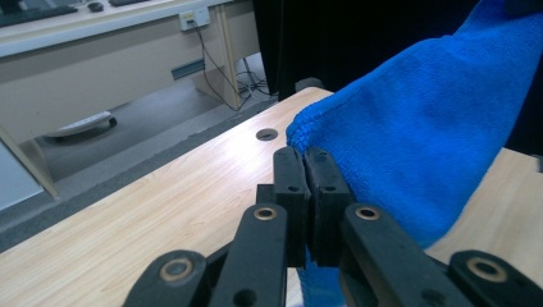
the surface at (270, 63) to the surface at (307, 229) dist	171.6 cm.
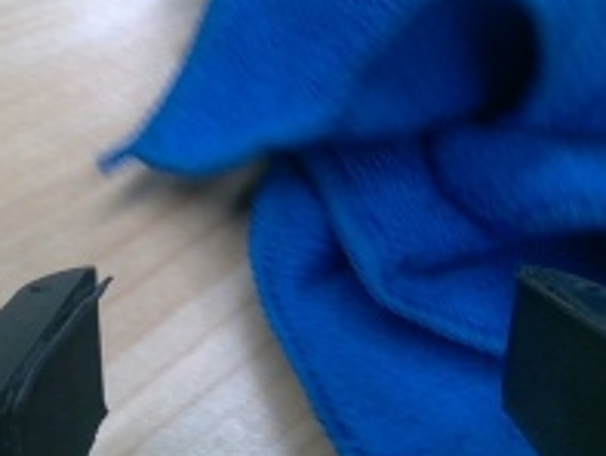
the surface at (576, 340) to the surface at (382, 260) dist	5.9 cm.
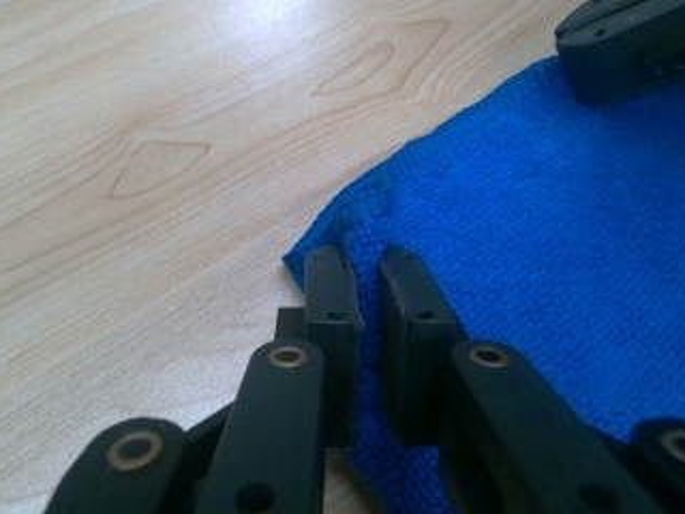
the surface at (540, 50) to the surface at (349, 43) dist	6.8 cm.
